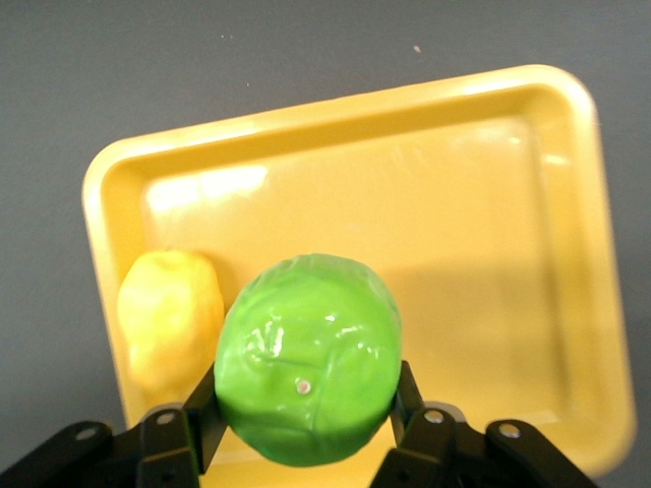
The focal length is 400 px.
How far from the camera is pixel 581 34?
0.27 metres

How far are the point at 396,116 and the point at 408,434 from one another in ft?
0.65

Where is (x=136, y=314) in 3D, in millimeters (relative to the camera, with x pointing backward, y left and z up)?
(-230, 113, -41)

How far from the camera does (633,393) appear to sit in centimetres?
27.6

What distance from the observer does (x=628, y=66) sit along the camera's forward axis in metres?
0.26

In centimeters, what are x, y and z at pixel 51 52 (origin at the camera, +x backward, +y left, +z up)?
(-28.3, 20.1, 14.0)

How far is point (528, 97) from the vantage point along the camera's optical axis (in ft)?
0.82

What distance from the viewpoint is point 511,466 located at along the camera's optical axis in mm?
94

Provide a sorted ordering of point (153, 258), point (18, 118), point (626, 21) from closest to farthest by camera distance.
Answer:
point (153, 258) → point (626, 21) → point (18, 118)

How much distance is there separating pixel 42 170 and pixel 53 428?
19.7 cm

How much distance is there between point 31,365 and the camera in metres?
0.30

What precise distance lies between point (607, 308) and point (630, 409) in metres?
0.07

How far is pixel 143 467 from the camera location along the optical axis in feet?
0.28

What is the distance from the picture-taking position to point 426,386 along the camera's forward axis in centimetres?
28.2

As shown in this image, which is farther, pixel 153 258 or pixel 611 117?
pixel 611 117

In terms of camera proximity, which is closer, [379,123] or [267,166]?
[379,123]

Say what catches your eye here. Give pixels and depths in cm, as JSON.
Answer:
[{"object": "potato", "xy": [167, 316], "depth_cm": 23.2}, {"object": "apple", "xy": [306, 357], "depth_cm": 11.7}]

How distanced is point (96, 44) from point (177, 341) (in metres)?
0.22
